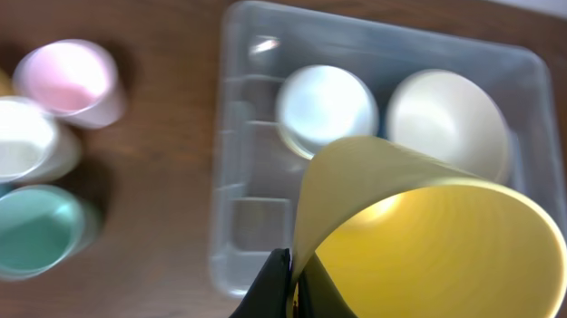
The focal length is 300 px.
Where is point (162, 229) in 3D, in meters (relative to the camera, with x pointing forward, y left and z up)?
(0.359, 0.147, -0.086)

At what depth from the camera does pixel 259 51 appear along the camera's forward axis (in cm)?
36.1

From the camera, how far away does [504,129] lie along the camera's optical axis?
14.33 inches

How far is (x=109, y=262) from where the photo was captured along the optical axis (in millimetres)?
341

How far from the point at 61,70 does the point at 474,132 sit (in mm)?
504

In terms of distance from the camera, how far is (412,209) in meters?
0.159

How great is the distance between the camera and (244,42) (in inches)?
12.42

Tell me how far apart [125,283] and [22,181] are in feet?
0.496

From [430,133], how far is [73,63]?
0.453 metres

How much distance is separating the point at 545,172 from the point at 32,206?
56.1 centimetres

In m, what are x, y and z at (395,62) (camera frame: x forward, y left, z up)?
(0.372, -0.142, 0.124)

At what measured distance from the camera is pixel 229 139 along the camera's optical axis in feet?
0.873

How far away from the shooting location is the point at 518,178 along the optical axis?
363 millimetres

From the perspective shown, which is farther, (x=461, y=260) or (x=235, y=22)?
(x=235, y=22)

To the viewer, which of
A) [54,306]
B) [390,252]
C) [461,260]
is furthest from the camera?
[54,306]

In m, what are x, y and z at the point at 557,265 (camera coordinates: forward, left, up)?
(0.092, -0.087, -0.034)

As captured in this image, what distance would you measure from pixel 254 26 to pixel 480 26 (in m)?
0.464

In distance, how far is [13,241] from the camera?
0.285 metres

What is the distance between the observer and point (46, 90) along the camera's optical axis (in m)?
0.311

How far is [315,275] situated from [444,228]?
94mm

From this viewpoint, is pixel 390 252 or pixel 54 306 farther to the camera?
pixel 54 306

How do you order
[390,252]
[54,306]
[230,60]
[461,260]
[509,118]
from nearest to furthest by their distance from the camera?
[461,260] < [390,252] < [230,60] < [54,306] < [509,118]
